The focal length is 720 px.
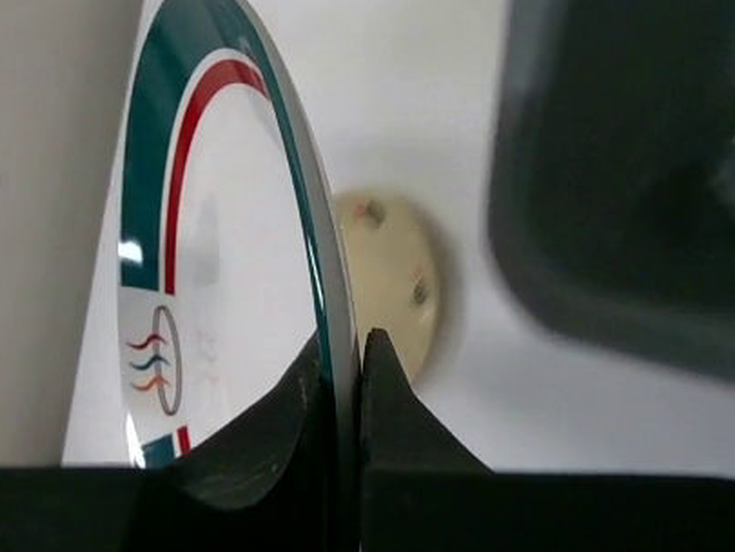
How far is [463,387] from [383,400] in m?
0.336

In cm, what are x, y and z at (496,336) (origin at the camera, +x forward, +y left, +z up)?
(42.0, -7.6, -3.6)

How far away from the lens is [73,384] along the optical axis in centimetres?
82.3

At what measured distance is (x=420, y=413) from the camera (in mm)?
99

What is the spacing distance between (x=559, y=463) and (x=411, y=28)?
302mm

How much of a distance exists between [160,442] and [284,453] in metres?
0.177

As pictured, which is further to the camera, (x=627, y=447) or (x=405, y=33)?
(x=405, y=33)

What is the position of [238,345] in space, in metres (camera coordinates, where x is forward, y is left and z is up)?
(0.212, 0.038, -0.021)

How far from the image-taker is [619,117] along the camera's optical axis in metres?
0.285

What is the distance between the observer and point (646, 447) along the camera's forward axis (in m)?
0.354

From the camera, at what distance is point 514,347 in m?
0.411

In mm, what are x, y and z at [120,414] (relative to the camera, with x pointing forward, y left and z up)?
(693, 238, -134)

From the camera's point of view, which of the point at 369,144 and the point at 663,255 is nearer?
the point at 663,255

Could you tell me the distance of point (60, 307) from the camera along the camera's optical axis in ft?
2.634

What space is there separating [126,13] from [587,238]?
27.74 inches

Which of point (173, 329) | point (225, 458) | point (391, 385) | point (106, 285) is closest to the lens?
point (225, 458)

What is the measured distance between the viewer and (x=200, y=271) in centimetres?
22.6

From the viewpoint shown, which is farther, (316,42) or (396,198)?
(316,42)

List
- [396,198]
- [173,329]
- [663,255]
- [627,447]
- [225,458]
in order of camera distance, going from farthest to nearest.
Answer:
[396,198]
[627,447]
[663,255]
[173,329]
[225,458]

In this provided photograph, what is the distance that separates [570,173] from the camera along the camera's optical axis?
0.879 feet

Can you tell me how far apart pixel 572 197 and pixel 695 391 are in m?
0.138

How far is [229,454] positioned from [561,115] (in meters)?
0.213

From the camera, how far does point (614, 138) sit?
0.285m
